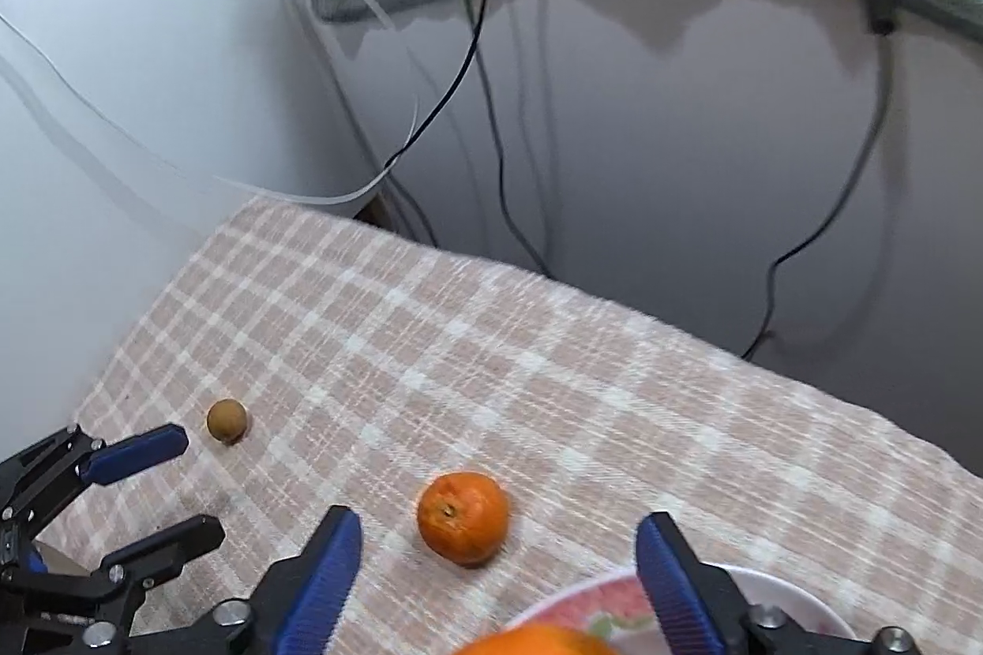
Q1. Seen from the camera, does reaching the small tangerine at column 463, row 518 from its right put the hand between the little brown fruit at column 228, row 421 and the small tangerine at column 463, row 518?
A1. no

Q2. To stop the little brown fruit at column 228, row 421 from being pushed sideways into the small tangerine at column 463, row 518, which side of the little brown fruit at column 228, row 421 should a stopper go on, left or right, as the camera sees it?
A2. right

